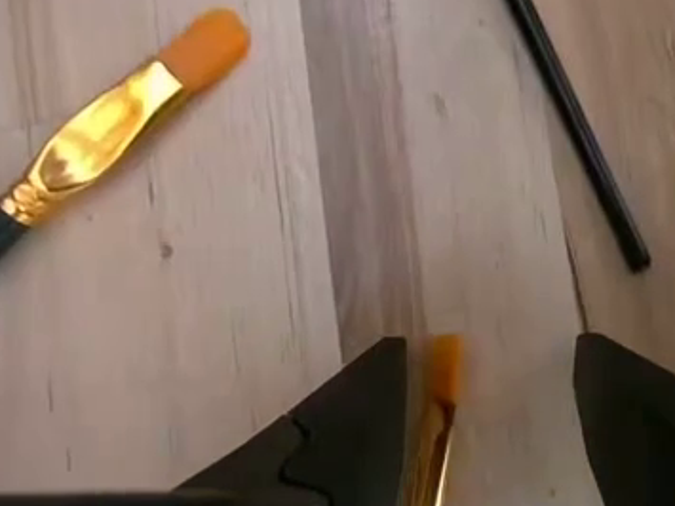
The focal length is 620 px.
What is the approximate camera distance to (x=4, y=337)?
0.129m

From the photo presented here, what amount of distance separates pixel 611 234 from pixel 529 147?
0.91 inches

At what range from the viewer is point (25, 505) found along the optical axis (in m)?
0.038

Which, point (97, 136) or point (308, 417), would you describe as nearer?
point (308, 417)

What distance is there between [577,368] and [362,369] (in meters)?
0.038

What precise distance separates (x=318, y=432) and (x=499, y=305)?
55 millimetres

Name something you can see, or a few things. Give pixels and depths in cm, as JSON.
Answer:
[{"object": "larger gold-ferruled brush", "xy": [107, 118], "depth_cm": 12.4}, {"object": "thin black handle", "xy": [554, 80], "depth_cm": 11.4}]

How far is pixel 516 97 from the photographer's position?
117 mm

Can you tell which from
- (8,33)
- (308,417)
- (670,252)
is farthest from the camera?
(8,33)

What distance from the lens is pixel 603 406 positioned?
0.280ft

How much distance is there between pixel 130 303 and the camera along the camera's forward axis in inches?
4.96

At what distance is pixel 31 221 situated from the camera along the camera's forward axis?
0.126m

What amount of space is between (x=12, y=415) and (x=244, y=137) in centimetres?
6.8

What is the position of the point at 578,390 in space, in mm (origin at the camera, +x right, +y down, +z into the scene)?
(40, 23, 97)

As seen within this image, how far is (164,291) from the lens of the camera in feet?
0.410

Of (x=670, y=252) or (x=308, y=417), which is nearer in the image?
(x=308, y=417)

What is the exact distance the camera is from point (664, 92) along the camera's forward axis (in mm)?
111

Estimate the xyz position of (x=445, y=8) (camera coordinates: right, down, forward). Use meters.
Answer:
(0.022, -0.049, 0.121)
